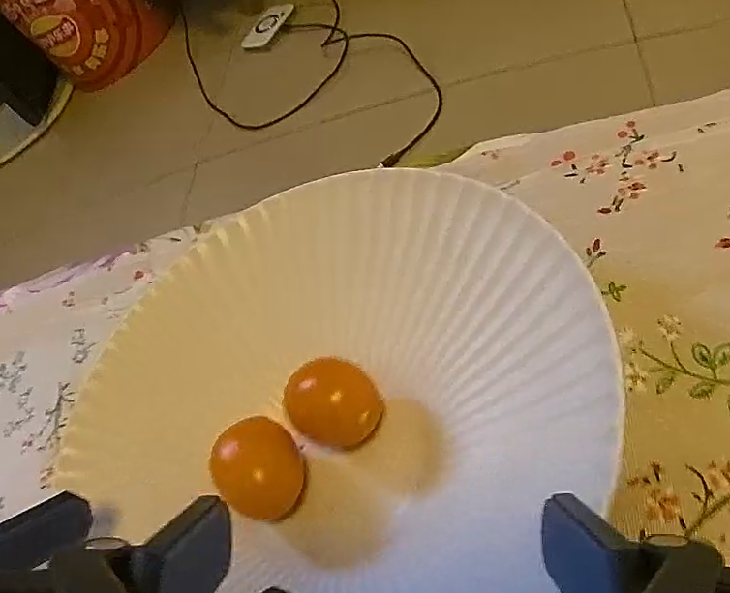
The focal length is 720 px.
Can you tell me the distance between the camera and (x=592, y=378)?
0.616ft

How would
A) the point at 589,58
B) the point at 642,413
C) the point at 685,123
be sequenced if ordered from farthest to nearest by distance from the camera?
1. the point at 589,58
2. the point at 685,123
3. the point at 642,413

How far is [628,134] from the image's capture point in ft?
0.88

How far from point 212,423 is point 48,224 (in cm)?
95.0

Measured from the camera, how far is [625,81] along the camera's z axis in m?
0.70

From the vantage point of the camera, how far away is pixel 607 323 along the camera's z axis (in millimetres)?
189

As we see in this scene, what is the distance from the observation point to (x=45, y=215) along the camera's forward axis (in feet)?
3.65

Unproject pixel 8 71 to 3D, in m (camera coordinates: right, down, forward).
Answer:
(-0.645, -0.416, 1.148)

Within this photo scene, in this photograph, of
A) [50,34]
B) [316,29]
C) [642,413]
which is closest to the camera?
[642,413]

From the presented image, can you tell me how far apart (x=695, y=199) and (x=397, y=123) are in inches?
23.85

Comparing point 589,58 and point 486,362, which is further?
point 589,58

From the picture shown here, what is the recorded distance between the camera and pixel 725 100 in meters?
0.25

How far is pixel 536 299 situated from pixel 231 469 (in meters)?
0.11

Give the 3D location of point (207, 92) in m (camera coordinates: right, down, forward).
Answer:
(-0.237, -0.310, 1.042)

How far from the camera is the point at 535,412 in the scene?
7.98 inches

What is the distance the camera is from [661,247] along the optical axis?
9.23 inches

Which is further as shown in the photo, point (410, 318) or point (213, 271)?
point (213, 271)

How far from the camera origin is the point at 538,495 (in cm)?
18.7

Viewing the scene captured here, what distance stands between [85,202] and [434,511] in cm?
99.0

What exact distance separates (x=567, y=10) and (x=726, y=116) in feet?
2.02

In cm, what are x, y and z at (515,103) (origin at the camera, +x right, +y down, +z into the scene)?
(16.1, -21.0, 75.1)

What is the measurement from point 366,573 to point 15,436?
0.732ft
